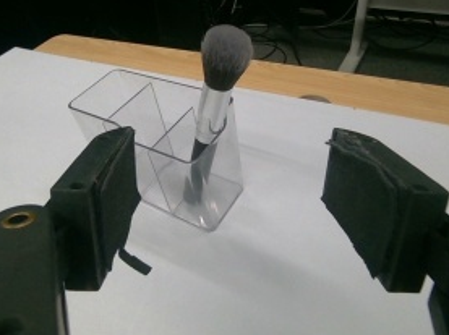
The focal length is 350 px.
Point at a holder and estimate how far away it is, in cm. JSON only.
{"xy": [188, 186], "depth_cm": 25.8}
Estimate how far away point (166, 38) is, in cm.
167.0
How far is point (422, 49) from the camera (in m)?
1.631
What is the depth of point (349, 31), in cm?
184.4
